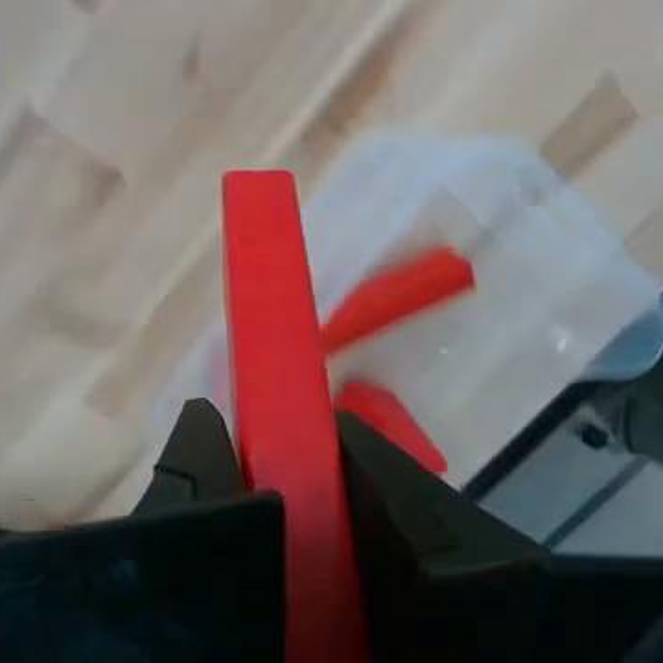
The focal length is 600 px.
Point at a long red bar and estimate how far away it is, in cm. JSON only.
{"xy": [284, 420], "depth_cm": 9.6}
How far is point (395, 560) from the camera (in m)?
0.070
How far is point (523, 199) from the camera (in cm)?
29.1
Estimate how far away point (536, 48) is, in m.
0.258
